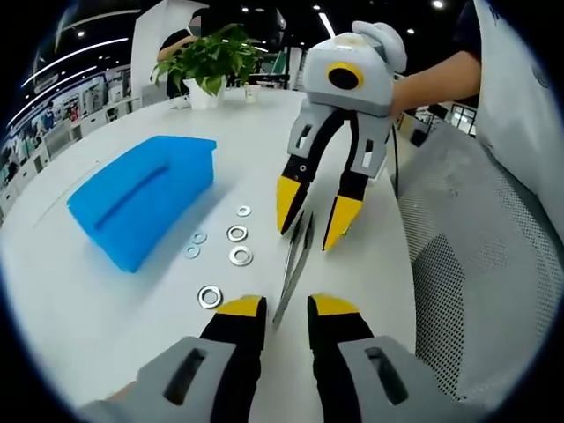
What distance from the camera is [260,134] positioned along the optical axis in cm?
37.7

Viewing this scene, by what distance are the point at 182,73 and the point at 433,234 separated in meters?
0.789

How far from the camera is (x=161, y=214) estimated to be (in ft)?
0.468

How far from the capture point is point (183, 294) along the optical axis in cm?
11.5

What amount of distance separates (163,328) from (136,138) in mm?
472

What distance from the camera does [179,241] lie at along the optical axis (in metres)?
0.150

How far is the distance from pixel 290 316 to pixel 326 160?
10.41 inches

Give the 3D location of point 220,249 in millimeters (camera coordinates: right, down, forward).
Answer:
(-55, 32, 152)

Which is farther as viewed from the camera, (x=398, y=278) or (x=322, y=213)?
(x=322, y=213)

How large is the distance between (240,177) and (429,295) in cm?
28.2

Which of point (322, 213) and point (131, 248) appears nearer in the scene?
point (131, 248)

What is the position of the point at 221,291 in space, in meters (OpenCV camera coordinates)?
(-0.047, 0.059, 0.124)

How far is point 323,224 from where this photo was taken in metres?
0.191

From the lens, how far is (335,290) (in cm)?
13.6

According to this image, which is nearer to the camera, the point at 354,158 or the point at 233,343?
the point at 233,343

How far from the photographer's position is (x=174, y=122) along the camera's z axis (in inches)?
16.91

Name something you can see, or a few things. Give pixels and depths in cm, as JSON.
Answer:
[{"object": "washers", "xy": [240, 256], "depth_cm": 15.1}, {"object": "tweezers", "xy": [294, 265], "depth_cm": 15.0}]

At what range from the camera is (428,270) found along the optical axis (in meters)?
0.175
